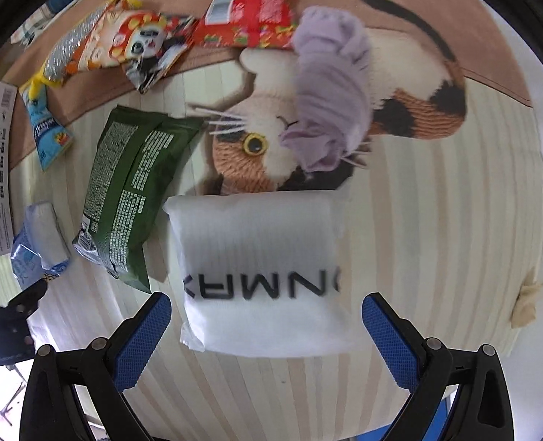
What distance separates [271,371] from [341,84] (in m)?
0.237

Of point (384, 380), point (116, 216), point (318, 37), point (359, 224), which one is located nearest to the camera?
point (318, 37)

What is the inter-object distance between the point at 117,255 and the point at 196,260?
0.223 feet

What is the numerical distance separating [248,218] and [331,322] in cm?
7.8

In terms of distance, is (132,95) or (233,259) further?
(132,95)

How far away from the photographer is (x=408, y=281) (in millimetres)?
171

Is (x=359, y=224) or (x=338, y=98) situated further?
(x=359, y=224)

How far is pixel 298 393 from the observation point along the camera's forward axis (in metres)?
0.189

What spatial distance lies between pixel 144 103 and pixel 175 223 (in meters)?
0.113

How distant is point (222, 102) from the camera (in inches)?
5.90

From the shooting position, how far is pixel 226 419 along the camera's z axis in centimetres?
19.9

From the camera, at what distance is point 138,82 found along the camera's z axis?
0.419ft

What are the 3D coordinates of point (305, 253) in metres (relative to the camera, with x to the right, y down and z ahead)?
(0.018, 0.017, 0.118)

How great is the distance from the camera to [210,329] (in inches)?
4.90

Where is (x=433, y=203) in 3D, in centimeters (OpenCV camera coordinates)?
(13.8, -1.6, 16.1)

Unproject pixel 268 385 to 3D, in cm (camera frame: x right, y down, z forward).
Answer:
(-0.2, 16.6, 18.8)

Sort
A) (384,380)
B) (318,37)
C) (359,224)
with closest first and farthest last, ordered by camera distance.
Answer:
(318,37) → (359,224) → (384,380)

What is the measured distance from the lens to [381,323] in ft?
0.272

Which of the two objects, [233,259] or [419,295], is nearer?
[233,259]

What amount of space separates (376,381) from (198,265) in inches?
8.95

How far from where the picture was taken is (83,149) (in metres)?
0.153

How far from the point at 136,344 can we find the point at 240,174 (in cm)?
12.5

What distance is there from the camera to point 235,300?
0.397 feet
